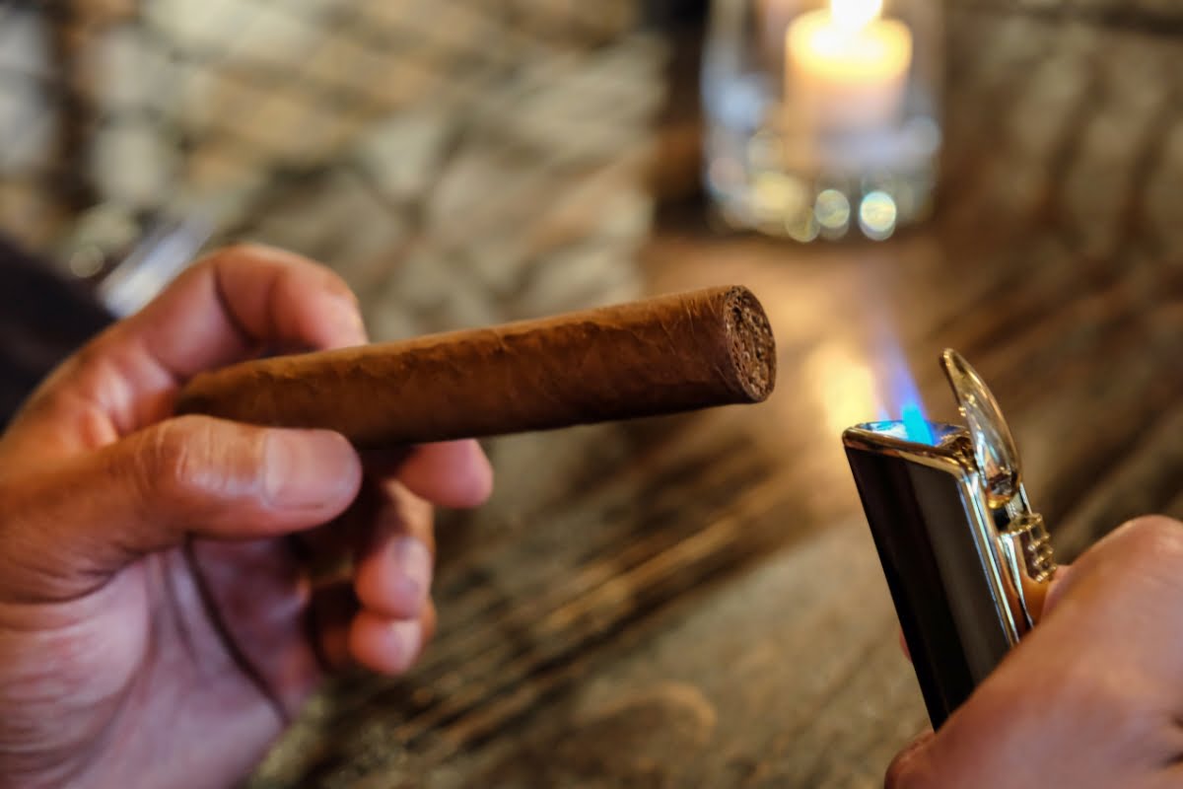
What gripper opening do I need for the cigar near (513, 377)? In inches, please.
Roughly 0.7 in.
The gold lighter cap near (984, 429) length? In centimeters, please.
I'd say 2.8 cm.
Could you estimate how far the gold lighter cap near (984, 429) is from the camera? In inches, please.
It's 11.3 in away.
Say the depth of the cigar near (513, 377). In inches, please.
Roughly 12.0 in from the viewpoint.
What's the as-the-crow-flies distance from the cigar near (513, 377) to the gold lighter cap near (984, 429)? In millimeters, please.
Around 83 mm, point to point.
